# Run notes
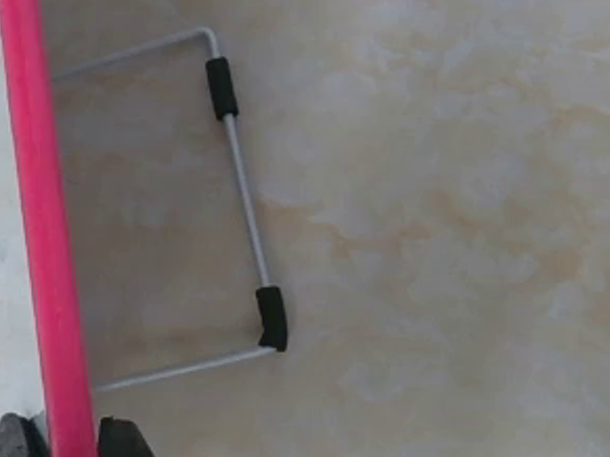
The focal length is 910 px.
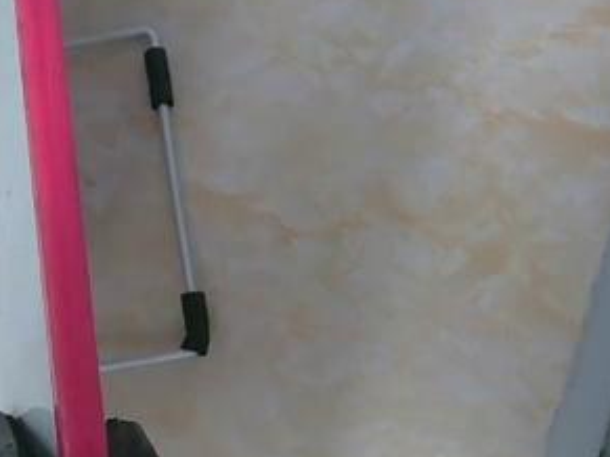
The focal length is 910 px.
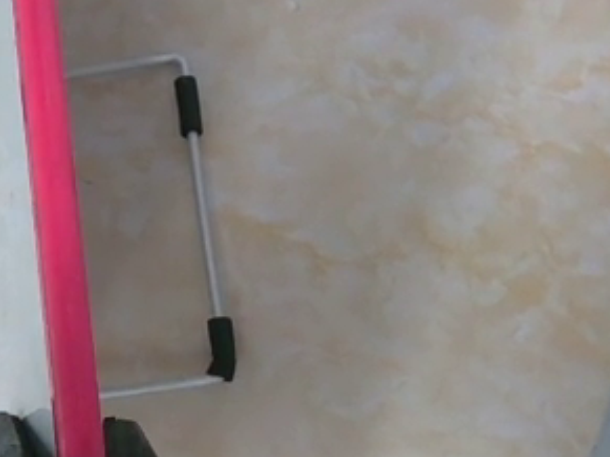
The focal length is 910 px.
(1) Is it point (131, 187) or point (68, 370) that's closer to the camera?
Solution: point (68, 370)
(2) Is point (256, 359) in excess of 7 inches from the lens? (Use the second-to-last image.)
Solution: yes
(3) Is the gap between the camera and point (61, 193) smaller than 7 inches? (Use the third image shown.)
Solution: yes
